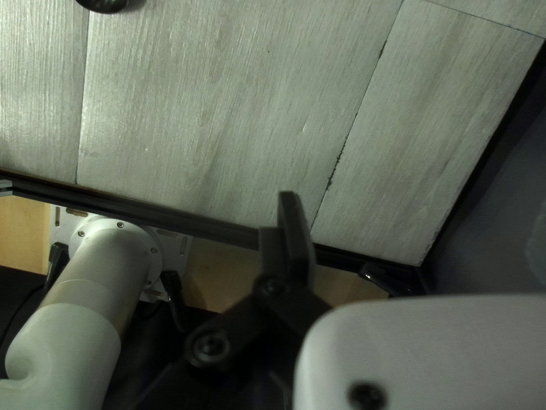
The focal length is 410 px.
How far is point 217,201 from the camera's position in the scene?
519 millimetres

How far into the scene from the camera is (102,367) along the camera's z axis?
368 millimetres

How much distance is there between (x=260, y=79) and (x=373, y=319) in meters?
0.403

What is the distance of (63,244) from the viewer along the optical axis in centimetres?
53.8

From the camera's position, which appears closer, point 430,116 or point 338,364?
point 338,364

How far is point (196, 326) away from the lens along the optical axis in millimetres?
603

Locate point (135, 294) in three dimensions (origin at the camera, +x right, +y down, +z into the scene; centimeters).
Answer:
(-15.9, 10.4, 46.5)

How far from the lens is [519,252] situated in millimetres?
510

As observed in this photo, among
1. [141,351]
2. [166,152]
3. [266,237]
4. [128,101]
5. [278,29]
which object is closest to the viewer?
[266,237]

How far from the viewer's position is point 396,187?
517 mm

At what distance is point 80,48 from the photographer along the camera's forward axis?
426 millimetres

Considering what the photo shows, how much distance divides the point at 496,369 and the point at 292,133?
422mm

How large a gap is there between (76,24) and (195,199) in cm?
23.4

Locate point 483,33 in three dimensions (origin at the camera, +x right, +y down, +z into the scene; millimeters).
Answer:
(218, -177, 436)

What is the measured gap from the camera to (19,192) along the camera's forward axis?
0.484 metres

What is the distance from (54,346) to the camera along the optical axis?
346 mm

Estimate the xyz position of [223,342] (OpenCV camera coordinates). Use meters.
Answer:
(-0.012, 0.033, 0.098)

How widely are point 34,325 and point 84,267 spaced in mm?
75

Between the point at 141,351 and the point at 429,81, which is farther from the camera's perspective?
the point at 141,351

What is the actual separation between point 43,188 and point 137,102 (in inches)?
6.52

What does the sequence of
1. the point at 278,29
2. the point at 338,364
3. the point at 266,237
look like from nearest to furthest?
the point at 338,364 < the point at 266,237 < the point at 278,29

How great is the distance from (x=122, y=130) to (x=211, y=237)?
6.65 inches

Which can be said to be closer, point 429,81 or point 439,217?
point 429,81
